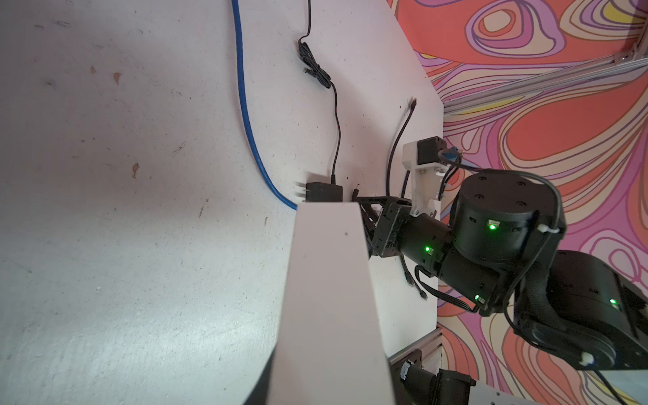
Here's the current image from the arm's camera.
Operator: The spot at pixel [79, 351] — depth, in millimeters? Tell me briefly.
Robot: The spot at pixel [79, 351] sits about 150mm away.
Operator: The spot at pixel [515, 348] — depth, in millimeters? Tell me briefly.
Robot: The spot at pixel [515, 348] sits about 611mm away.
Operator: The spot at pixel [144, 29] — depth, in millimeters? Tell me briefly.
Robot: The spot at pixel [144, 29] sits about 179mm away.
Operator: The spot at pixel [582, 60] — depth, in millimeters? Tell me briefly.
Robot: The spot at pixel [582, 60] sits about 619mm away.
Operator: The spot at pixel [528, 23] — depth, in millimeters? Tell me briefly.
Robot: The spot at pixel [528, 23] sits about 550mm away.
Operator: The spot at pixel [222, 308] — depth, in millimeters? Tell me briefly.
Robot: The spot at pixel [222, 308] sits about 220mm away.
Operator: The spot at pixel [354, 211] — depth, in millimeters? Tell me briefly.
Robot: It's roughly 90mm from the lens.
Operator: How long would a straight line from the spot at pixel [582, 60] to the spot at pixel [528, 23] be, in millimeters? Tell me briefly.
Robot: About 225mm.
